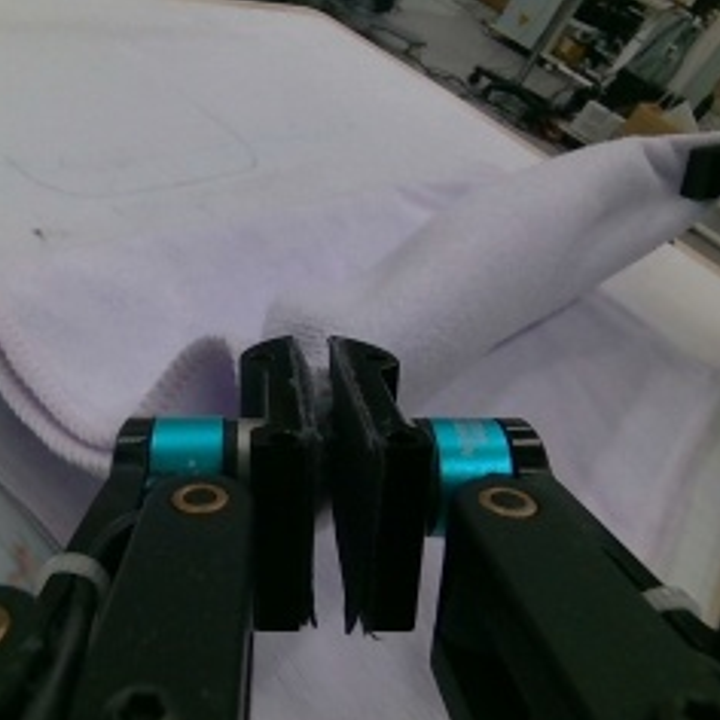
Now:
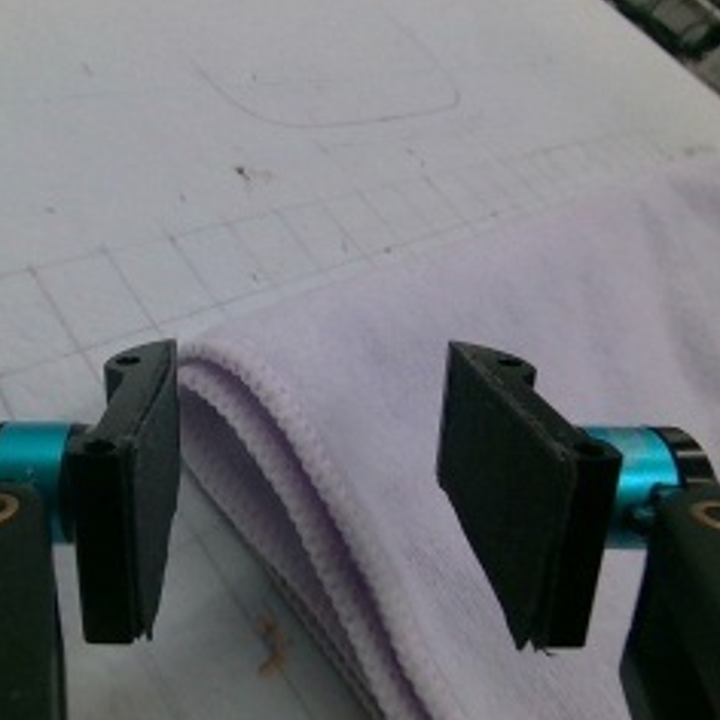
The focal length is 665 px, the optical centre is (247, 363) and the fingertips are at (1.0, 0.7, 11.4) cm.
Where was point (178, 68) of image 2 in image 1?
out of view
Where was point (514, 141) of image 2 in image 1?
[304, 192]
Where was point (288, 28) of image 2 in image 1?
[98, 122]
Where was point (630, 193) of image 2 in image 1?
[391, 206]
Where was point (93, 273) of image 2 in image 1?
out of view
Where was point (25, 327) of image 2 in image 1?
out of view
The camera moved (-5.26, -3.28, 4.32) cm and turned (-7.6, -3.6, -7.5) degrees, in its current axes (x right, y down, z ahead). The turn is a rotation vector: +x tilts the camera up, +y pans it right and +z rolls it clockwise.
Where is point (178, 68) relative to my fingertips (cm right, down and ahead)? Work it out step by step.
Match in image 1: out of view, so can't triangulate
Depth ≈ 22.5 cm
Right of the camera = (x − centre x) × depth ÷ focal length = (178 − 247) × 22.5 ÷ 665 = -2.3 cm
Down from the camera = (y − centre y) × depth ÷ focal length = (68 − 363) × 22.5 ÷ 665 = -10.0 cm
Offset = (right, down, depth) − fingertips = (-2.3, -10.0, 22.5) − (1.0, 0.7, 11.4) = (-3.3, -10.7, 11.1) cm
Between the fingers? no
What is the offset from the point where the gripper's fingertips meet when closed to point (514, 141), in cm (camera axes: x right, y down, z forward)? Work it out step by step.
Match in image 1: (304, 192)
Lens distortion: small
With the camera's turn undone = (304, 192) rotated by (7.6, 3.6, 7.5) degrees = (379, 105)
Parallax in x = 379 − 514 = -135 px
Pixels from centre = 379 − 247 = 132 px
Depth = (focal length × move right − pixels from centre × move ahead) ÷ parallax = (665 × (-5.26) − 132 × 4.32) ÷ (-135) = (-3497.9 − 570.24) ÷ (-135) = -4068.14 ÷ (-135) = 30.1 cm
Right of the camera = (x − centre x) × depth ÷ focal length = (514 − 247) × 30.1 ÷ 665 = 12.1 cm
Down from the camera = (y − centre y) × depth ÷ focal length = (141 − 363) × 30.1 ÷ 665 = -10.0 cm
Offset = (right, down, depth) − fingertips = (12.1, -10.0, 30.1) − (1.0, 0.7, 11.4) = (11.1, -10.7, 18.7) cm
Between the fingers? no
